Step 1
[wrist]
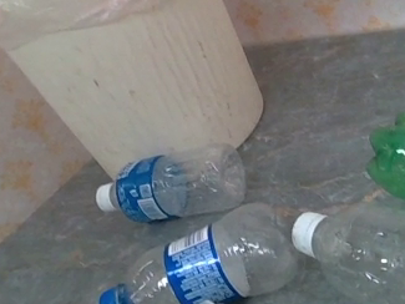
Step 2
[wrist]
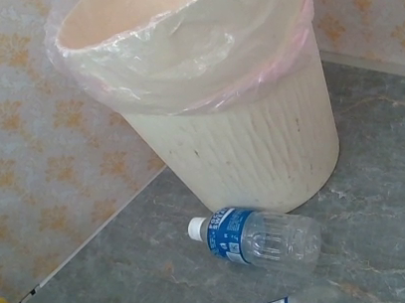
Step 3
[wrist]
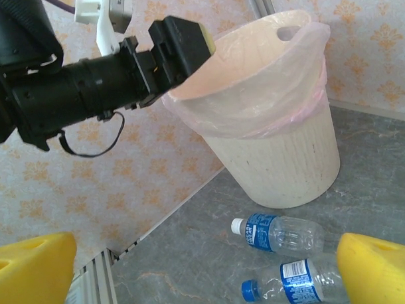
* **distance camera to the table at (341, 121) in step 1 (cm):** 50.0
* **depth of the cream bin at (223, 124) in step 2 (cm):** 37.8
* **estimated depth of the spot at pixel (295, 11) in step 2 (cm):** 34.8
